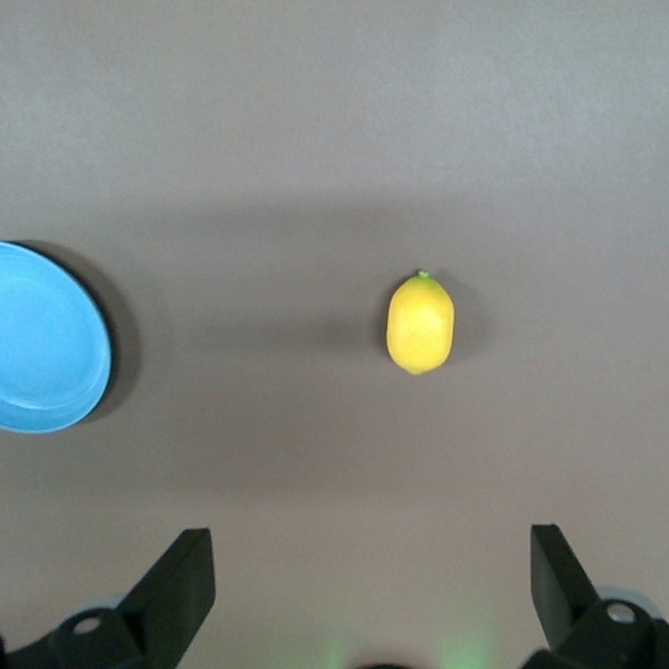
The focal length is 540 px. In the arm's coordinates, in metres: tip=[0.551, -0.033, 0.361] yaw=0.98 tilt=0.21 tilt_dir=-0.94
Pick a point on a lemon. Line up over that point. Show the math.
Lemon: pixel (423, 310)
Going straight down, the gripper lands at: (419, 290)
Offset right in the picture ≈ 0.004 m
Offset up in the picture ≈ -0.014 m
Picture right, in the arm's axes = (cos(yaw), sin(yaw)) = (cos(0.98), sin(0.98)) = (0.557, 0.830)
Picture up, in the arm's axes = (-sin(yaw), cos(yaw)) = (-0.830, 0.557)
Move = offset right · picture right + offset up · picture up = 0.004 · (0.557, 0.830) + (-0.014) · (-0.830, 0.557) = (0.014, -0.004) m
Goal = tip + move = (0.551, -0.033) + (0.014, -0.004) = (0.565, -0.037) m
Length of the move = √(0.014² + (-0.004)²) = 0.015 m
Lined up already (within 0.02 m)? 0.015 < 0.02, so yes
